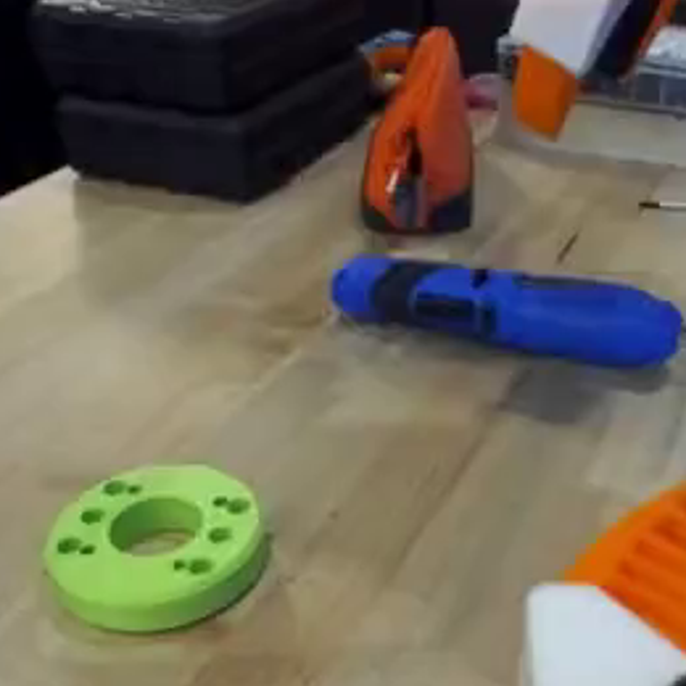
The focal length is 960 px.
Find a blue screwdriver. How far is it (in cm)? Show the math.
Position in the image: (600, 323)
Edge pixels: (511, 347), (522, 273)
Size in the image = √((522 − 511)² + (347 − 273)²) = 75 px
Actual size ≈ 4.2 cm
Depth = focal length × actual size ÷ size in the image = 960 × 4.2 ÷ 75 = 53.8 cm
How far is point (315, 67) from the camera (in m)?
0.777
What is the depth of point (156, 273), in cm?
63.3
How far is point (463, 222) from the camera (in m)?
0.698
